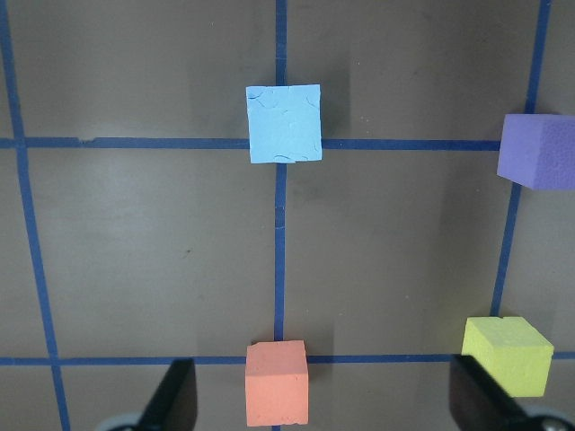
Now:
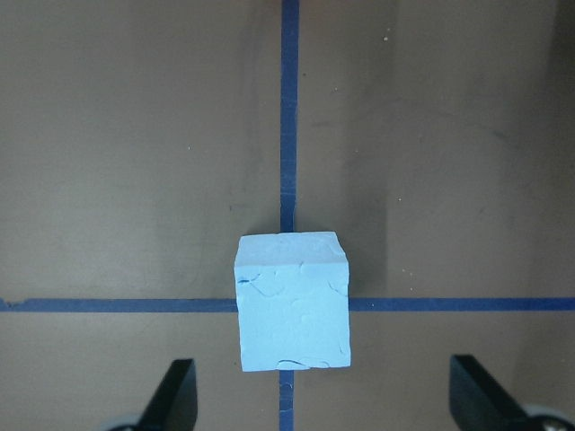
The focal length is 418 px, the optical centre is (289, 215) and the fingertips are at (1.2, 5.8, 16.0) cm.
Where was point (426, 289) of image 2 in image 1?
[378, 132]
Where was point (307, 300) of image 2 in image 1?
[293, 111]
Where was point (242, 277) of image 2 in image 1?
[251, 94]
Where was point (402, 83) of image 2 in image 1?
out of view
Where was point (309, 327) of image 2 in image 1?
[294, 131]
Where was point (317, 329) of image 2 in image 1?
[300, 132]
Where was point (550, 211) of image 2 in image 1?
[463, 74]
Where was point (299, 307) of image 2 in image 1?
[288, 117]
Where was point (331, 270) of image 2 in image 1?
[308, 90]
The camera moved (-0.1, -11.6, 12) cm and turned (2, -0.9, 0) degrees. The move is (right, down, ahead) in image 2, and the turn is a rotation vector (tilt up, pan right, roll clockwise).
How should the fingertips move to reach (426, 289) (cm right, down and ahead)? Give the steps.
Match in image 1: (378, 132)
Lens distortion: small
Corrected for the turn = (378, 132) rotated by (-2, 0.9, 0) degrees = (384, 147)
Disparity in y = 147 - 289 = -142 px
Pixels from centre = 147 - 215 = -68 px
Depth = (focal length * move down - pixels from centre * move ahead) / disparity = (418 * (-11.6) - (-68) * 12) / (-142) = (-4848.8 - (-816)) / (-142) = -4032.8 / (-142) = 28.4 cm
Right of the camera = (x - centre x) * depth / focal length = (426 - 289) * 28.4 / 418 = 9.3 cm
Down from the camera = (y - centre y) * depth / focal length = (289 - 215) * 28.4 / 418 = 5.0 cm
Offset = (right, down, depth) - fingertips = (9.3, 5.0, 28.4) - (1.2, 5.8, 16.0) = (8.1, -0.8, 12.4) cm
Is that point where the fingertips would close? no
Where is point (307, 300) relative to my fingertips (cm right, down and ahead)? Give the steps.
Match in image 1: (293, 111)
Lens distortion: small
Corrected for the turn = (293, 111) rotated by (-2, 0.9, 0) degrees = (300, 126)
Disparity in y = 126 - 300 = -174 px
Pixels from centre = 126 - 215 = -89 px
Depth = (focal length * move down - pixels from centre * move ahead) / disparity = (418 * (-11.6) - (-89) * 12) / (-174) = (-4848.8 - (-1068)) / (-174) = -3780.8 / (-174) = 21.7 cm
Right of the camera = (x - centre x) * depth / focal length = (307 - 289) * 21.7 / 418 = 0.9 cm
Down from the camera = (y - centre y) * depth / focal length = (300 - 215) * 21.7 / 418 = 4.4 cm
Offset = (right, down, depth) - fingertips = (0.9, 4.4, 21.7) - (1.2, 5.8, 16.0) = (-0.3, -1.4, 5.7) cm
Is that point where the fingertips would close? no
